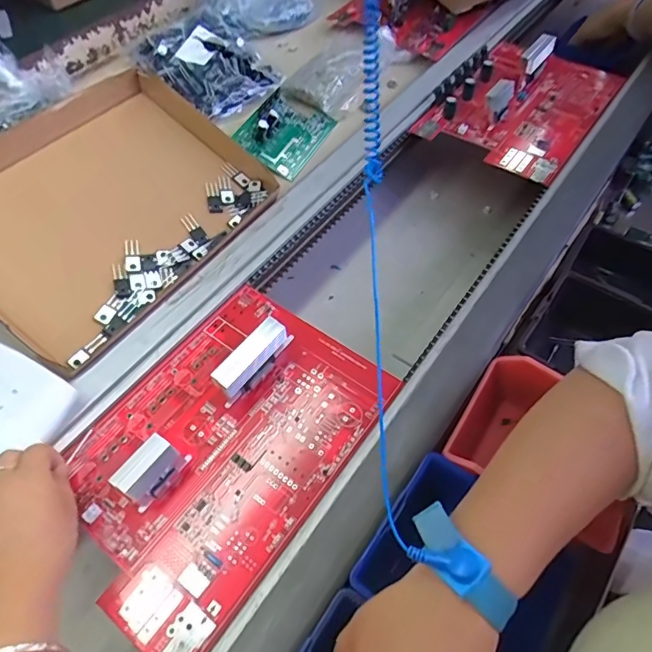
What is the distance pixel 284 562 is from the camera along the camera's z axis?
351mm

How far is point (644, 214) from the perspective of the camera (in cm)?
59.3

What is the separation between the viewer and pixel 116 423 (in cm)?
42.5

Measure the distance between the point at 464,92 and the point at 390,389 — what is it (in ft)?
1.595

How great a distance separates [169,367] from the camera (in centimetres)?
45.5

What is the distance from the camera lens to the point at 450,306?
0.632 metres

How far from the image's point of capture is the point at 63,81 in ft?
2.075

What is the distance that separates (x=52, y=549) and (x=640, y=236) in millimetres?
669

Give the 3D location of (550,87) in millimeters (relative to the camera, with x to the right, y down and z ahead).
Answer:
(322, -343, 683)

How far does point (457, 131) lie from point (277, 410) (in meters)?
0.459

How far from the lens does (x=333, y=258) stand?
652 millimetres

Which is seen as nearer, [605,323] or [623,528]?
[623,528]

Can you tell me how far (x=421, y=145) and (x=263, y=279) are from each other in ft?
1.032

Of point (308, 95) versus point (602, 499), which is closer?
point (602, 499)

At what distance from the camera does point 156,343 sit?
0.466 meters

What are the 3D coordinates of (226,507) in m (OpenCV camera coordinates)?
(-0.079, 0.146, 0.380)

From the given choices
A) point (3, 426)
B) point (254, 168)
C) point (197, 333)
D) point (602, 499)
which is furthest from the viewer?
point (254, 168)

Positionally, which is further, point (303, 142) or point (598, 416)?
point (303, 142)

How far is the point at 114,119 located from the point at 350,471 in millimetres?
527

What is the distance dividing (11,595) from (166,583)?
10.0cm

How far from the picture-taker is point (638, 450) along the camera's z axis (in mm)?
292

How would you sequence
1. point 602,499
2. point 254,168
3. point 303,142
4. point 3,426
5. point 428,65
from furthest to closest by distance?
point 428,65
point 303,142
point 254,168
point 3,426
point 602,499

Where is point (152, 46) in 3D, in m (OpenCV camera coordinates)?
(-0.252, -0.406, 0.691)
